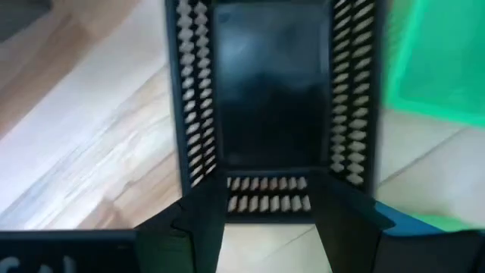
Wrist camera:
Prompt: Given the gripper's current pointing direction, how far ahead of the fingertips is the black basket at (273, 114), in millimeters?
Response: Close to 84mm.

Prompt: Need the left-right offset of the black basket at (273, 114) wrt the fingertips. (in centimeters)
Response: 1.1cm right, approximately.

